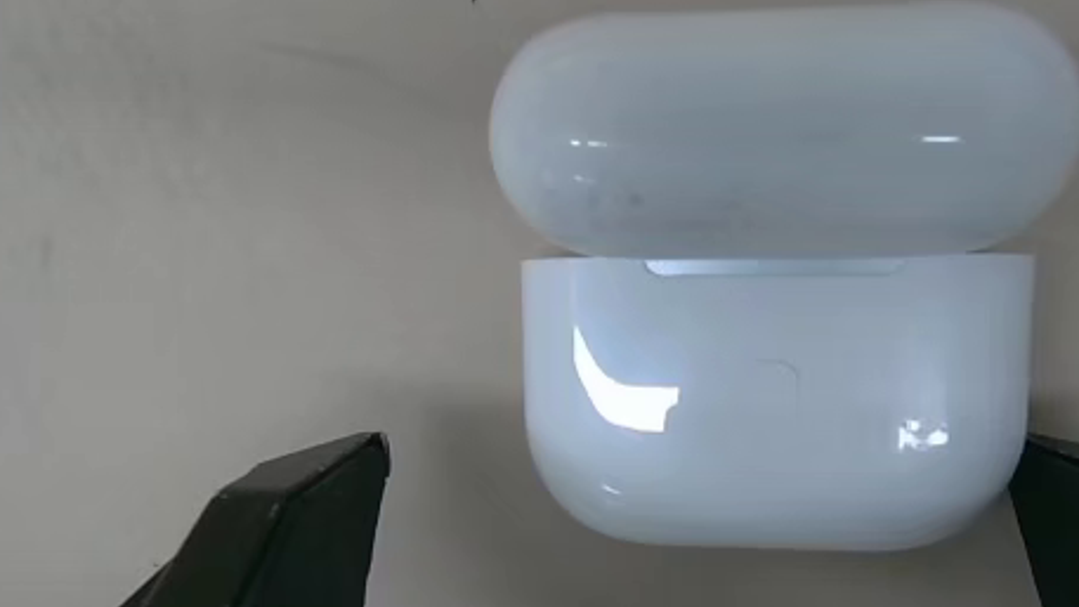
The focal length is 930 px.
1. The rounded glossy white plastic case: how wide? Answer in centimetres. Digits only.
4.8
